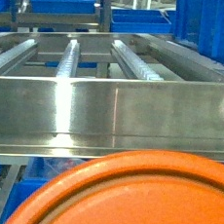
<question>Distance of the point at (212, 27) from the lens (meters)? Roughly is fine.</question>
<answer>roughly 0.85 m</answer>
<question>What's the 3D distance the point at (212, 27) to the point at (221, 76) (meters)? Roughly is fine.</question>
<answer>roughly 0.31 m</answer>
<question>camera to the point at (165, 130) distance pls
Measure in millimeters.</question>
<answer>roughly 498 mm</answer>
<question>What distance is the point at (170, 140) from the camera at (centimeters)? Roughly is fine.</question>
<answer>roughly 50 cm</answer>
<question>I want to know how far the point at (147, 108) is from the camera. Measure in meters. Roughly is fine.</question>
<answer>roughly 0.49 m</answer>
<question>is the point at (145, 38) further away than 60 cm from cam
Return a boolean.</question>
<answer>true</answer>
